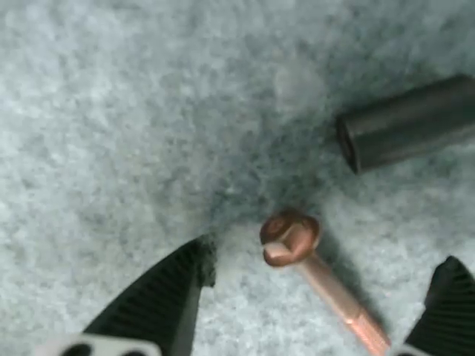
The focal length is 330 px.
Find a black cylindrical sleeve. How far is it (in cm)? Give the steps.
Pixel: (429, 118)
Opposite edges: (401, 95), (420, 153)
Size in pixels = sqrt((420 - 401)^2 + (153 - 95)^2) = 61 px
Actual size ≈ 1.6 cm
Distance from the camera = focal length * actual size / size in pixels = 330 * 1.6 / 61 = 8.7 cm
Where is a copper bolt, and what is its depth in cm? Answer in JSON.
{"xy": [291, 233], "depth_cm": 9.8}
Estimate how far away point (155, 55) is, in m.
0.087
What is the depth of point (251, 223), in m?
0.108
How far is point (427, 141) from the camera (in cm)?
8.7
